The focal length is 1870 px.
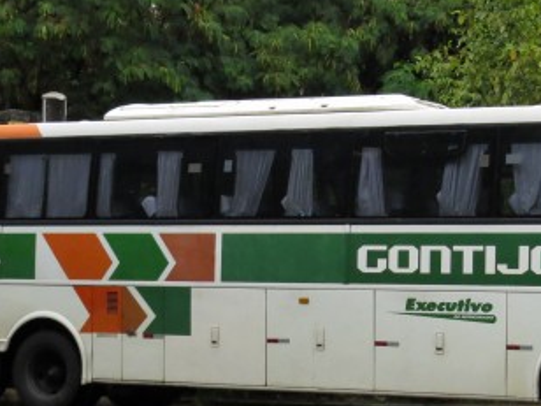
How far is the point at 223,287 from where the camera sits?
20.6 meters

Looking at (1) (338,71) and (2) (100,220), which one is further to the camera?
(1) (338,71)

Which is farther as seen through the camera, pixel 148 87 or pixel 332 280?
pixel 148 87

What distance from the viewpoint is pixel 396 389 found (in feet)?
63.8

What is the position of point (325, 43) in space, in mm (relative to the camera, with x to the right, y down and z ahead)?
(900, -2597, 30452)

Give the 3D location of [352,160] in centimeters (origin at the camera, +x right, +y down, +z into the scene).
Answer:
(86, -45, 1981)

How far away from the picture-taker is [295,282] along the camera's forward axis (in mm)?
20030

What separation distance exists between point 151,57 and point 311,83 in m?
3.03

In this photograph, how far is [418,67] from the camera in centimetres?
2769

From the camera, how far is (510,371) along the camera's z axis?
18781mm

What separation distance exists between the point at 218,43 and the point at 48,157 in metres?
7.90

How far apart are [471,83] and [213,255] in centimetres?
633

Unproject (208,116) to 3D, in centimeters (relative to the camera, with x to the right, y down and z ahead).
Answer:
(-70, -96, 2100)

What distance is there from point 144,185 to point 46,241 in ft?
4.91

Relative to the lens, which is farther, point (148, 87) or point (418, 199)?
point (148, 87)

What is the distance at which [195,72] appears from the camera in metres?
30.0

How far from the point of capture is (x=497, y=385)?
61.8ft

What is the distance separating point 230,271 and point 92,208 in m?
2.01

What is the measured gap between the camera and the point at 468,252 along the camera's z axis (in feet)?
62.3

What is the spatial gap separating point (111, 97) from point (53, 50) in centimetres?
116

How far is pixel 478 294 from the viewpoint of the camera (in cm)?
1895
